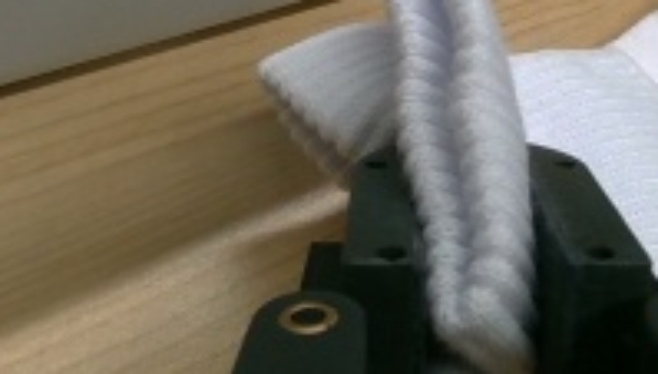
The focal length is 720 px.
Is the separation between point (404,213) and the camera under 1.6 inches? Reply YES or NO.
NO
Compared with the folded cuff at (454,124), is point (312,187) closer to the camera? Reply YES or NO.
NO
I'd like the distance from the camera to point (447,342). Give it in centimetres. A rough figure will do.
9 centimetres
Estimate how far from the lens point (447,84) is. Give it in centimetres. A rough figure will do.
11 centimetres
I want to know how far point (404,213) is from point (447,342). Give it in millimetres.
16 millimetres
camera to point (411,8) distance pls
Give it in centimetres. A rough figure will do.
12 centimetres
